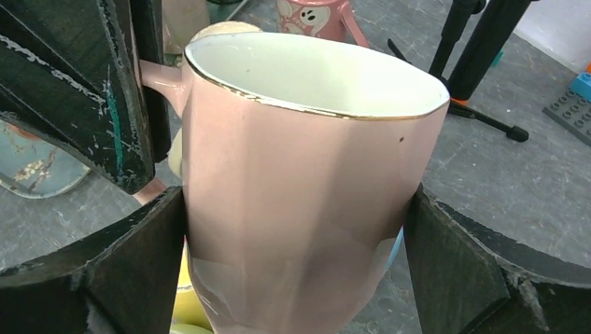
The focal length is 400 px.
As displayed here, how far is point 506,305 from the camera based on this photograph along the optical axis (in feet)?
0.23

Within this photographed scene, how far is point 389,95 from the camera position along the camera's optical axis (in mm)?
150

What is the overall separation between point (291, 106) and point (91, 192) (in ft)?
1.31

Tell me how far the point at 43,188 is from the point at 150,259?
0.40m

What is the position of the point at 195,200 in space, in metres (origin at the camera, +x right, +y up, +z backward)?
(-0.030, -0.010, -0.121)

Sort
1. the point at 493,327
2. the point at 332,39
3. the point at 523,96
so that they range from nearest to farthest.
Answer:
the point at 493,327 < the point at 332,39 < the point at 523,96

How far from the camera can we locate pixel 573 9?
0.50m

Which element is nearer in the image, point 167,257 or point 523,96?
point 167,257

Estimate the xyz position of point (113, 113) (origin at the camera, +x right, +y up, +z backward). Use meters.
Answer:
(-0.060, 0.018, -0.132)

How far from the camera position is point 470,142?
459 millimetres

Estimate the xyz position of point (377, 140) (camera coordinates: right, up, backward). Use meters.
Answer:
(0.020, 0.007, -0.100)

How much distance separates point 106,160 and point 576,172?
48.0cm

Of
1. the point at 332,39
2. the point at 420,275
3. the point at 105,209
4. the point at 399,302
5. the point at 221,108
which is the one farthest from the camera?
the point at 332,39

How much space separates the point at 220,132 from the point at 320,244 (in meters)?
0.04

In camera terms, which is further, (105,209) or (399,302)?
(105,209)

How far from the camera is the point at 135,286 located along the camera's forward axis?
9.7 centimetres

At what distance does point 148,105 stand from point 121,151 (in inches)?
0.85

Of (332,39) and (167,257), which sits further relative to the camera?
(332,39)

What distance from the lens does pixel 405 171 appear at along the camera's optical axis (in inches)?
4.43

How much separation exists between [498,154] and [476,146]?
25mm

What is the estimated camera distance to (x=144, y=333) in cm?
10.2

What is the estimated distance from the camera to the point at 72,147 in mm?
136

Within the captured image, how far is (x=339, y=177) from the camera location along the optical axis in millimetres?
103
